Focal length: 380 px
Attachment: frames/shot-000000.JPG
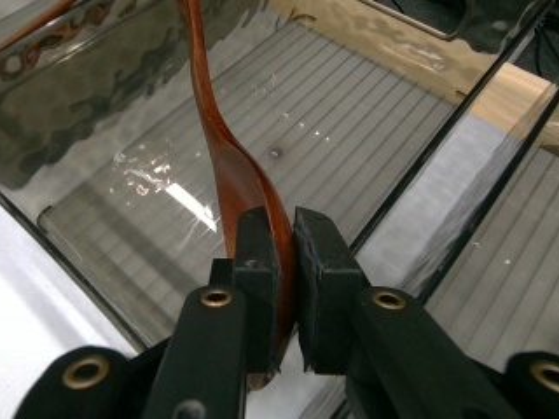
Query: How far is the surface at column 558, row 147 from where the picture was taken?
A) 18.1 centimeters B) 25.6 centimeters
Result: B
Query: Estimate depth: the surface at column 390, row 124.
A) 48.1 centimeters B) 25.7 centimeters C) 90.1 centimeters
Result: B
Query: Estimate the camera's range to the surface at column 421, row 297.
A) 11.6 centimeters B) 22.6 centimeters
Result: A
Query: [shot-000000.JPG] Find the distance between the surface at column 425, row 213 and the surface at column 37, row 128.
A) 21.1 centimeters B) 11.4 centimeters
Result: A
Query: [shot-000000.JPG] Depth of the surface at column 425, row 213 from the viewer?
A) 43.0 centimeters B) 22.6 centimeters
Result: B
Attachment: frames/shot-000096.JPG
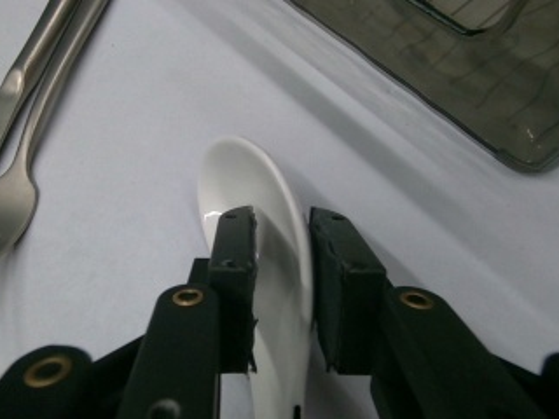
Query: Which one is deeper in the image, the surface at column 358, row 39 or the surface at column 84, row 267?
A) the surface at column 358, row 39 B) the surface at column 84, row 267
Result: A
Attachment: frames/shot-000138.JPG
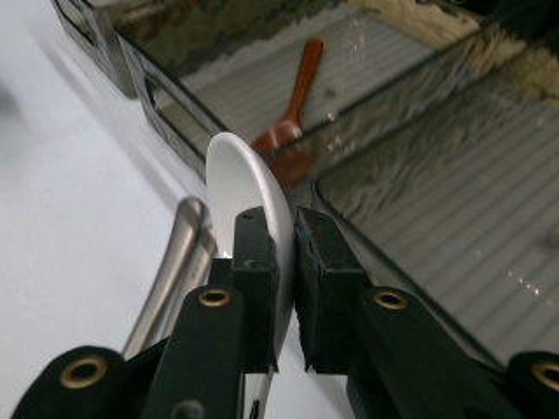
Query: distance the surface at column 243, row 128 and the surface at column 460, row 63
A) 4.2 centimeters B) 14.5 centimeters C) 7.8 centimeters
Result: B
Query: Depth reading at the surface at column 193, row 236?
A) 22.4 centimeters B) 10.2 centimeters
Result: A
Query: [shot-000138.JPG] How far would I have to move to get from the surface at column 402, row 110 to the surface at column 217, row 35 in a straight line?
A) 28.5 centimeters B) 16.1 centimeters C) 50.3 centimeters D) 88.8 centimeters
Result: B
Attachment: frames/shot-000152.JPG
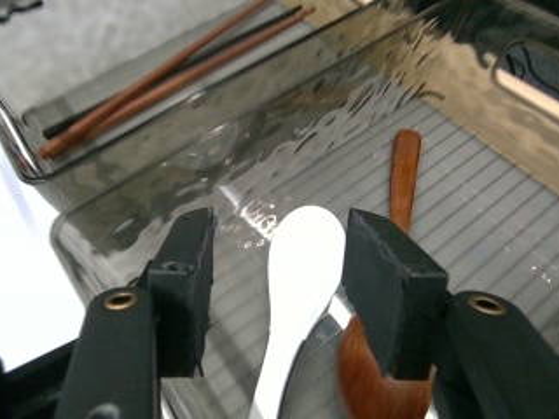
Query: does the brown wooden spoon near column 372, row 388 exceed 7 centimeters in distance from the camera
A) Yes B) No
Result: A
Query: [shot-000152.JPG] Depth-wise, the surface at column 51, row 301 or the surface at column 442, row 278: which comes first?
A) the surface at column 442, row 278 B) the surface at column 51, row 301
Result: A
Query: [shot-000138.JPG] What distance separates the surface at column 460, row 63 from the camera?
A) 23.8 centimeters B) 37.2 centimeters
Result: A
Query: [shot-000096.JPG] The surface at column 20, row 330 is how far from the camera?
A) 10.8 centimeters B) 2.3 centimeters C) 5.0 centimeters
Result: A
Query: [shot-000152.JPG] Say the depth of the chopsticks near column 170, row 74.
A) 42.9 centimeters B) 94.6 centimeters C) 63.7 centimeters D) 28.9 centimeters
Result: D
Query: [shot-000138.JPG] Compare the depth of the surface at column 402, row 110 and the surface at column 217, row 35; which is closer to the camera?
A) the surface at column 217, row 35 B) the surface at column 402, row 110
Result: B
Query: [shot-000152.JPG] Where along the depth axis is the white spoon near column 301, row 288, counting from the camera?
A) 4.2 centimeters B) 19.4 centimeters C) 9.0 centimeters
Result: B
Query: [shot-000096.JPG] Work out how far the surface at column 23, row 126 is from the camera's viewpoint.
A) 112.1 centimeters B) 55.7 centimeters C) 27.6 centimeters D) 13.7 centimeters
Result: D
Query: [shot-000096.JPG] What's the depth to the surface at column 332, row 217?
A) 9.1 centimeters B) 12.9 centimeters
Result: A
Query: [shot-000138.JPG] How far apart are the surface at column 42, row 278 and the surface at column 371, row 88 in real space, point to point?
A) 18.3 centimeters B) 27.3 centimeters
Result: B
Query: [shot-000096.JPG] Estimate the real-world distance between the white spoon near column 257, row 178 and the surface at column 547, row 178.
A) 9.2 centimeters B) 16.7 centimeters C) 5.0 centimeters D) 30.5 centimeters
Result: A
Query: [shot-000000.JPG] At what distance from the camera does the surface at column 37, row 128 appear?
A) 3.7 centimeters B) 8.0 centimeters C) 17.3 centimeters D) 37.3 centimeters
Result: C
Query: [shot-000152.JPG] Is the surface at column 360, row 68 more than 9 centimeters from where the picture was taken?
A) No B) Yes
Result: B
